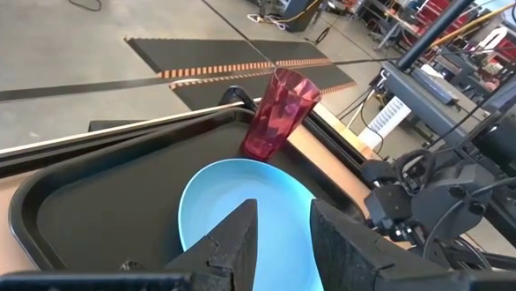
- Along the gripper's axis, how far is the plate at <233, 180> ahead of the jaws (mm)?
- 319 mm ahead.
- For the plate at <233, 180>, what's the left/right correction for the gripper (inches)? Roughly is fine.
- Around 2 in to the left.
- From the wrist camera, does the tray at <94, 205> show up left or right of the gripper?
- Left for the tray at <94, 205>.
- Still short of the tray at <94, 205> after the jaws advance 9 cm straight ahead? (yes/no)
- Yes
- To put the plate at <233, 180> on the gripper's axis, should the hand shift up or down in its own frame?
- The gripper should go down.
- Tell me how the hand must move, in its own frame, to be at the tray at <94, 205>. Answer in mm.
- Shift 205 mm to the left, 108 mm down and 199 mm forward.
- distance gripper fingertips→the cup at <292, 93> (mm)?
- The cup at <292, 93> is 351 mm away.
